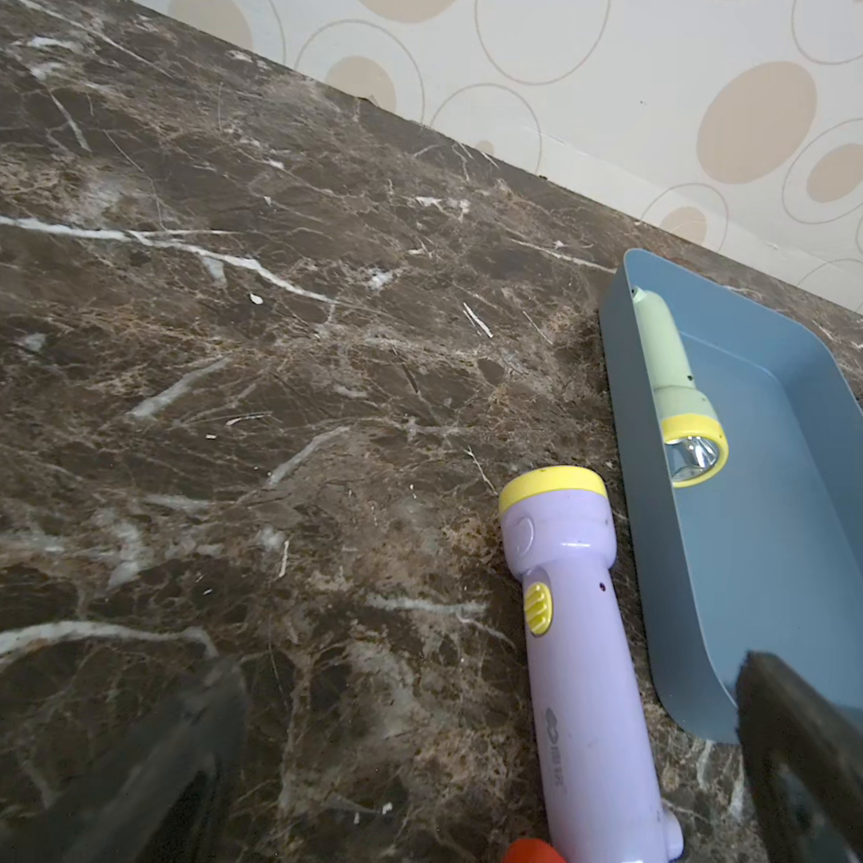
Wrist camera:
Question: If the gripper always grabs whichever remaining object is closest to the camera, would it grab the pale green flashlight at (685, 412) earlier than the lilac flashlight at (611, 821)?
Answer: no

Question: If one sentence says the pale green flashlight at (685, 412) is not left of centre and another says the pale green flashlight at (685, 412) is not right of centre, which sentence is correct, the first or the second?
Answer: the first

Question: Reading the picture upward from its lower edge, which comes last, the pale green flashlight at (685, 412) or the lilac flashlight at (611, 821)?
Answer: the pale green flashlight

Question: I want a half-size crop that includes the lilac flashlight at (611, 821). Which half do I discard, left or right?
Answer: left

